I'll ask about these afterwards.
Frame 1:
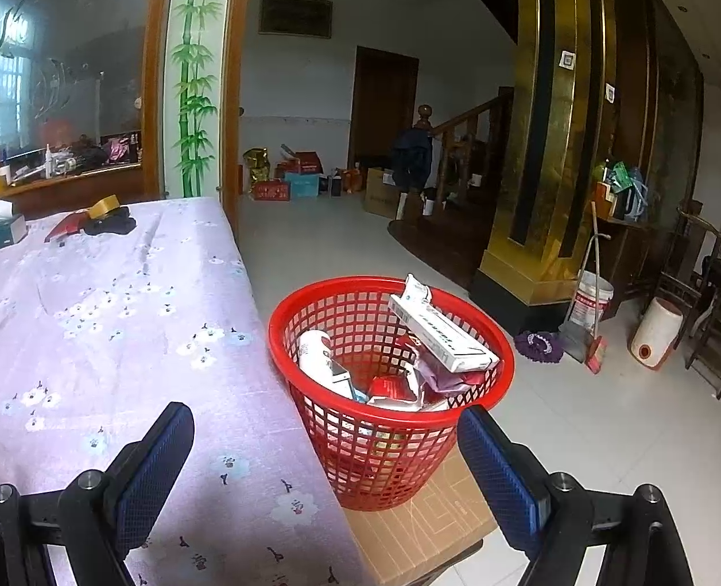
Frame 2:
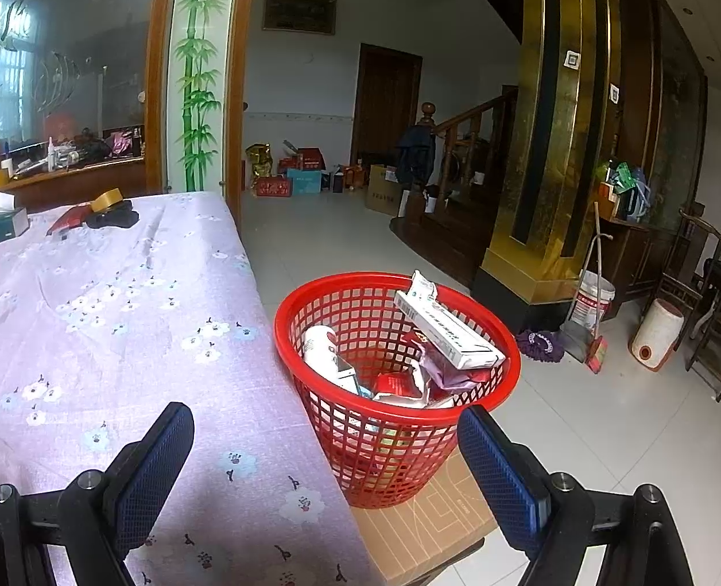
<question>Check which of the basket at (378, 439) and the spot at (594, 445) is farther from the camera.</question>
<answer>spot at (594, 445)</answer>
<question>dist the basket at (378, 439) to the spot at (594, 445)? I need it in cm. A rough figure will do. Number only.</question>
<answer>146</answer>
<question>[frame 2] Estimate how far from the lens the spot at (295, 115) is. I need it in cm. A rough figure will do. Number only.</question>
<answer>404</answer>
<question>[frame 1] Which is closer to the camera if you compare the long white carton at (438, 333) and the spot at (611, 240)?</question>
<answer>long white carton at (438, 333)</answer>
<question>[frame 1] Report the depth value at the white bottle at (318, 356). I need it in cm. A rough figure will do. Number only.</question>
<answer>31</answer>
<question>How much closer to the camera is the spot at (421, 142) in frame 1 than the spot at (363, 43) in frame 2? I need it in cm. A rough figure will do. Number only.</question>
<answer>111</answer>
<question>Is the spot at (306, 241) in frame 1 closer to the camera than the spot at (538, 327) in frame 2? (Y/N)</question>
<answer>N.</answer>
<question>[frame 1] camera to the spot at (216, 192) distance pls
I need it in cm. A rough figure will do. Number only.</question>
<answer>113</answer>
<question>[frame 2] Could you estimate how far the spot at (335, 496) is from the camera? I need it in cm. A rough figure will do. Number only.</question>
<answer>17</answer>
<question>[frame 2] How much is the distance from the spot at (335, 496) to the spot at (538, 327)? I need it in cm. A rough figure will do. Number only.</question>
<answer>198</answer>
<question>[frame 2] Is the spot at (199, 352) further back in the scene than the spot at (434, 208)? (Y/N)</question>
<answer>N.</answer>
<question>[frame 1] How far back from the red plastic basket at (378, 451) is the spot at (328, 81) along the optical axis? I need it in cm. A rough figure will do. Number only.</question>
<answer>375</answer>
